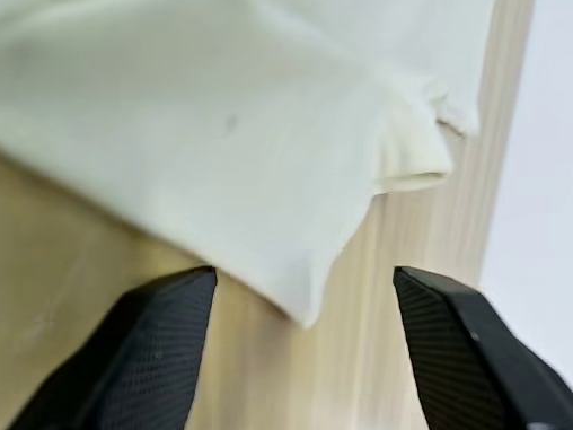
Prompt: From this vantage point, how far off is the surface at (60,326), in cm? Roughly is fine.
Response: 7 centimetres

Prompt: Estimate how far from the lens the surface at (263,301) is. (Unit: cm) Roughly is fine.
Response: 11 centimetres

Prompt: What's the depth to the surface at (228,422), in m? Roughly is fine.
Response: 0.11 metres

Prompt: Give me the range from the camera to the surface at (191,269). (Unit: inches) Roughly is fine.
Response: 3 inches

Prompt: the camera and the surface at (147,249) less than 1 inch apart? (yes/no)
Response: No

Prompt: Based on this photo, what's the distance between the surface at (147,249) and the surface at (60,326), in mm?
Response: 25 millimetres

